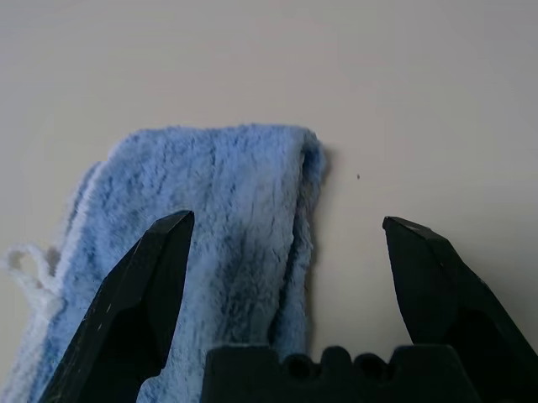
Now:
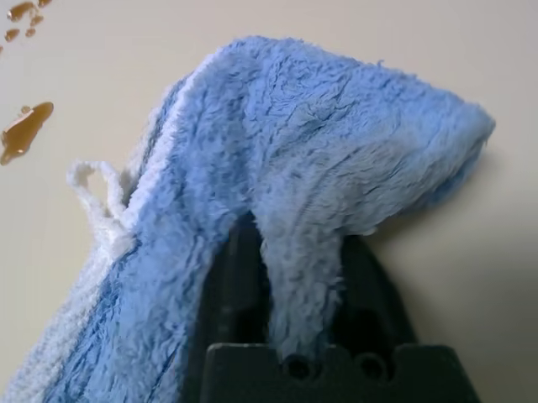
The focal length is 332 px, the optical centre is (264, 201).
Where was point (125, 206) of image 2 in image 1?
[52, 276]
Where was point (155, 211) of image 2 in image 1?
[74, 274]
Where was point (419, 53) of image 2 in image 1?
[270, 120]
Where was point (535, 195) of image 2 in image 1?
[350, 214]
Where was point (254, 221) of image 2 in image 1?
hidden
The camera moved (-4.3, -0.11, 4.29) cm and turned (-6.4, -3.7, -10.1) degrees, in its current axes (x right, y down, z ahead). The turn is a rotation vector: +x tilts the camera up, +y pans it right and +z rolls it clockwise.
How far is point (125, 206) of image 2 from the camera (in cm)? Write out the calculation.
Match in image 1: (52, 276)
Lens distortion: small
Without the rotation = (52, 276) rotated by (6.4, 3.7, 10.1) degrees = (77, 202)
Disparity in x = 77 - 125 = -48 px
Pixels from centre = 77 - 264 = -187 px
Depth = (focal length * move right - pixels from centre * move ahead) / disparity = (332 * (-4.3) - (-187) * 4.29) / (-48) = (-1427.6 - (-802.23)) / (-48) = -625.37 / (-48) = 13.0 cm
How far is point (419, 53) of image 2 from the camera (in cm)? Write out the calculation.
Match in image 1: (270, 120)
Lens distortion: small
Without the rotation = (270, 120) rotated by (6.4, 3.7, 10.1) degrees = (310, 83)
Disparity in x = 310 - 419 = -109 px
Pixels from centre = 310 - 264 = 46 px
Depth = (focal length * move right - pixels from centre * move ahead) / disparity = (332 * (-4.3) - 46 * 4.29) / (-109) = (-1427.6 - 197.34) / (-109) = -1624.94 / (-109) = 14.9 cm
